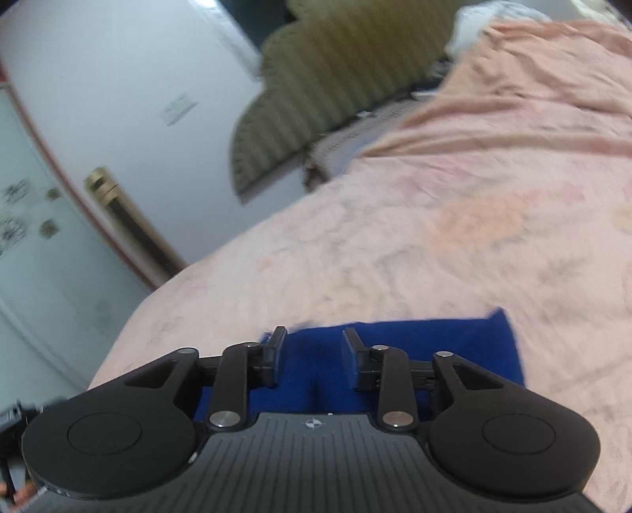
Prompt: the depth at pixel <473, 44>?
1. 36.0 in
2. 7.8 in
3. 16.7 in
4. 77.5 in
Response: 3

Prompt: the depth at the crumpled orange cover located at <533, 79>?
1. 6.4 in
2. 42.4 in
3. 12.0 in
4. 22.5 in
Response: 3

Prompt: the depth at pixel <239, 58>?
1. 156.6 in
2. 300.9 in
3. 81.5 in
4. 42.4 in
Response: 4

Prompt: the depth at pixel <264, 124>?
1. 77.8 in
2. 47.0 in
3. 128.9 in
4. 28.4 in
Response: 2

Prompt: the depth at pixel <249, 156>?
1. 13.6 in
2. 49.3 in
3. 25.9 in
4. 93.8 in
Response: 2

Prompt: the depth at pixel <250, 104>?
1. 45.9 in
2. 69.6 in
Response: 1

